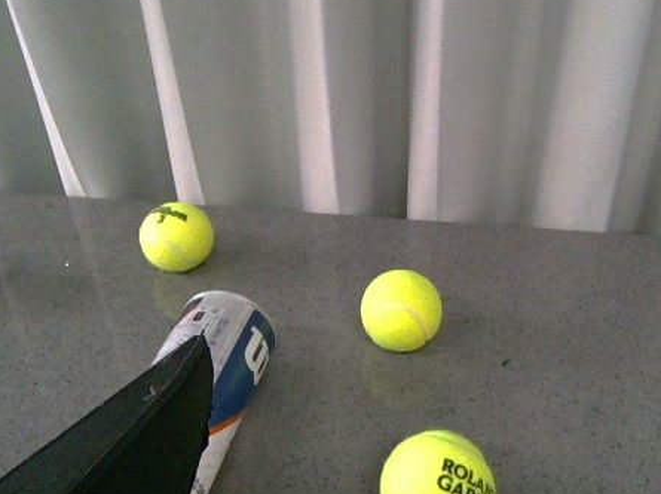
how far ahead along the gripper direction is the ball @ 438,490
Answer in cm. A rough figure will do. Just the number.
12

